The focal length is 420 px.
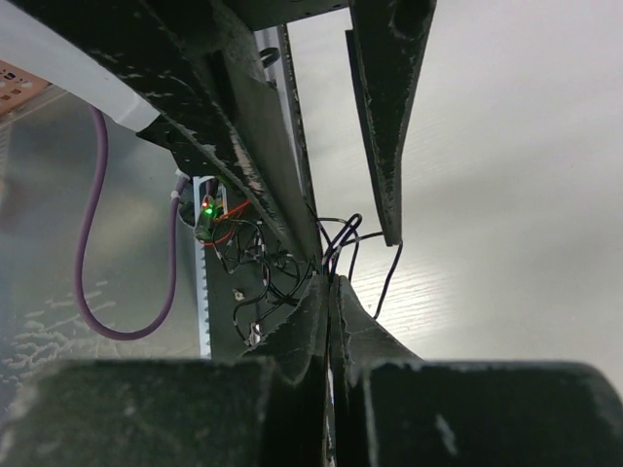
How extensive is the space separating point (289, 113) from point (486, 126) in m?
0.202

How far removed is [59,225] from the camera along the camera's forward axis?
554 millimetres

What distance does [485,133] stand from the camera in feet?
1.143

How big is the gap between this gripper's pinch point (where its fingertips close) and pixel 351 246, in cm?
22.3

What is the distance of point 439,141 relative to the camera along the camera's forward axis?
0.364 metres

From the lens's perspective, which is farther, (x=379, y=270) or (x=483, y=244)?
(x=379, y=270)

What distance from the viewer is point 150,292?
0.452m

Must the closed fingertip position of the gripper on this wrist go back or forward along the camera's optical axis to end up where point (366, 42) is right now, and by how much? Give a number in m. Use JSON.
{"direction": "back", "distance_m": 0.064}

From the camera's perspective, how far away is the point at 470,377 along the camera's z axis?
0.032 m

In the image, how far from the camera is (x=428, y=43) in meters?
0.400

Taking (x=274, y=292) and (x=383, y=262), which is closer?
(x=383, y=262)

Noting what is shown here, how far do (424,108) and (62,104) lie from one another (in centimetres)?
54.2

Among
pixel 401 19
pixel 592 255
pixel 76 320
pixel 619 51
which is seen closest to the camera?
pixel 401 19

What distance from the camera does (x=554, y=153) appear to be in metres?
0.320

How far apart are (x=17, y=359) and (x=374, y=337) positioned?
56.4cm

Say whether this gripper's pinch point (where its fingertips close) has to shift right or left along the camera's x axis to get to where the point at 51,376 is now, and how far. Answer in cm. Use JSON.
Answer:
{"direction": "left", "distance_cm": 2.7}

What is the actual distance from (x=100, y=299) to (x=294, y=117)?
11.56 inches

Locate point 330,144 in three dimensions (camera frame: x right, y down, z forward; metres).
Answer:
(0.019, -0.087, 0.414)

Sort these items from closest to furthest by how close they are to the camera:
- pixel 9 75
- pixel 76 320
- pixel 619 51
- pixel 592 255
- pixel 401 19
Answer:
1. pixel 401 19
2. pixel 592 255
3. pixel 619 51
4. pixel 76 320
5. pixel 9 75

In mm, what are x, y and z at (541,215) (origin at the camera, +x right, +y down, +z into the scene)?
(175, -14, 310)

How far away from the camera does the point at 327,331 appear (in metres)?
0.094

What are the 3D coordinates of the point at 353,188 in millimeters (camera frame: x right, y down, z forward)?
(40, -42, 388)

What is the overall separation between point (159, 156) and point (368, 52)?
0.471 metres

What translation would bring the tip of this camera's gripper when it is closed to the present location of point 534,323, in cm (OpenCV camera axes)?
(15.3, 4.7, 14.1)

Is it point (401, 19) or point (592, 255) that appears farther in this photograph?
point (592, 255)

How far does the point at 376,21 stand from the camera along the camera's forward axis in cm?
8.1

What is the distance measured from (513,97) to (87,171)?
1.685 ft
